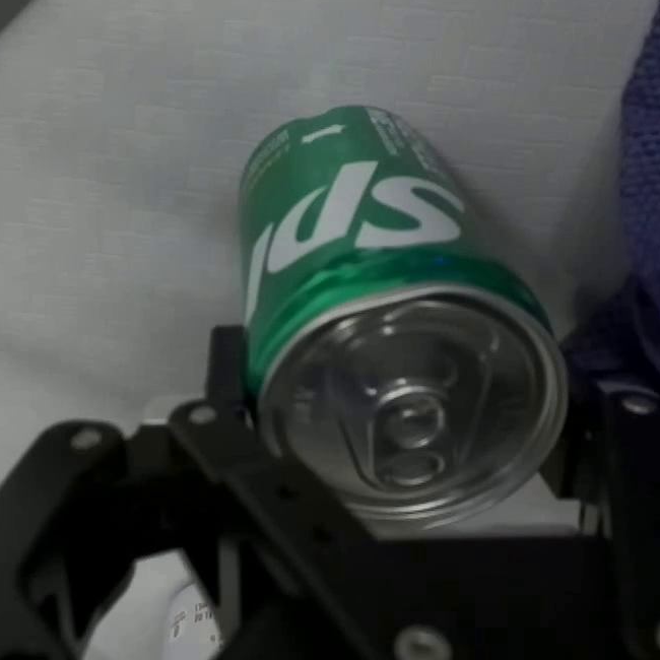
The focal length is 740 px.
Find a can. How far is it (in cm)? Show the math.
Location: (405, 369)
Edges: (257, 403), (494, 243)
Apparent size = √((494 − 257)² + (403 − 243)²) = 286 px
True size ≈ 5.4 cm
Distance = focal length × true size ÷ apparent size = 740 × 5.4 ÷ 286 = 14.0 cm
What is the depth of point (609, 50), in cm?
19.7
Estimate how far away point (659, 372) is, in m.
0.21
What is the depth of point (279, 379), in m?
0.14
